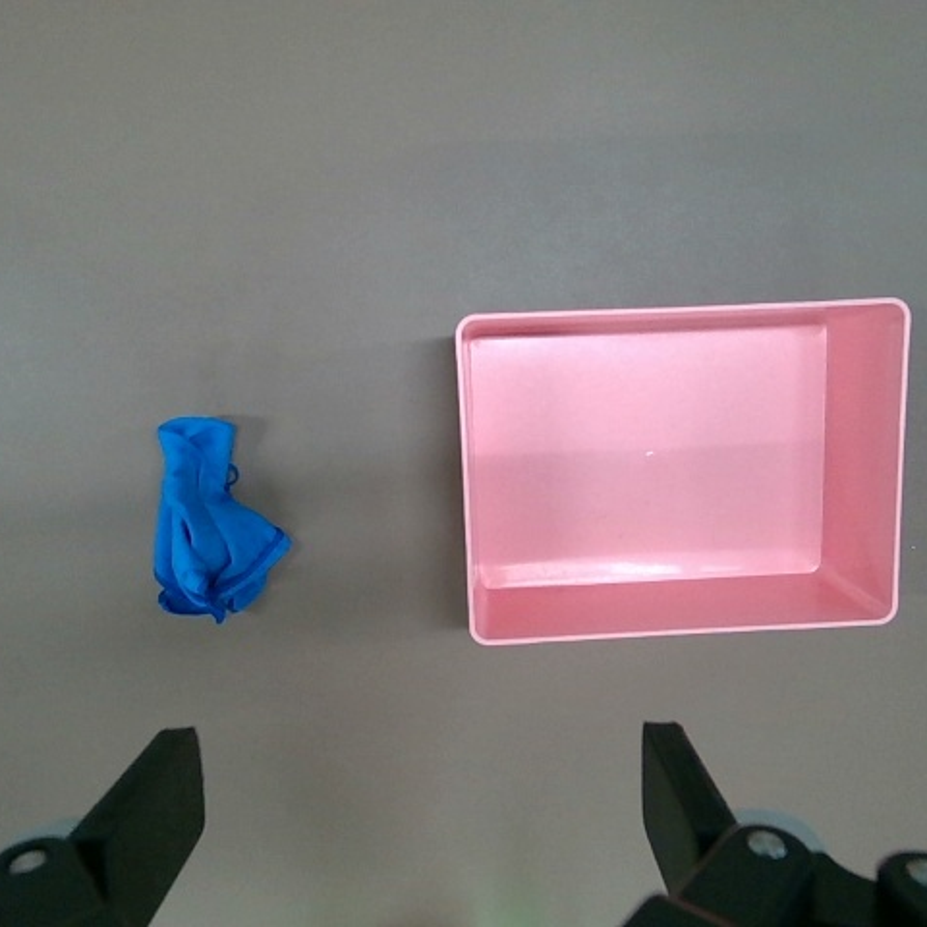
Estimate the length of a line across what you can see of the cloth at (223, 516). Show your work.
Actual span ≈ 16.3 cm
Edges: (223, 421), (223, 620)
Span in the image = 620 - 421 = 199 px
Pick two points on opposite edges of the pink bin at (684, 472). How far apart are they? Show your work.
Actual span ≈ 32.7 cm
Edges: (465, 480), (901, 461)
Span in the image = √((901 - 465)² + (480 - 461)²) = 436 px
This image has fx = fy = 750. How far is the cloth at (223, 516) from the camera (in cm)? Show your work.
Depth = focal length × actual span / span in the image = 750 × 16.3 / 199 = 61.4 cm
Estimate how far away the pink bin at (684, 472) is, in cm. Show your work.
Depth = focal length × actual span / span in the image = 750 × 32.7 / 436 = 56.3 cm
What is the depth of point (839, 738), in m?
0.663
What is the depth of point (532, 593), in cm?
62.8
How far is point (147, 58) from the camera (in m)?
0.571
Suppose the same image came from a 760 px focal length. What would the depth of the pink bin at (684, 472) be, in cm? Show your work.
Depth = focal length × actual span / span in the image = 760 × 32.7 / 436 = 57.0 cm
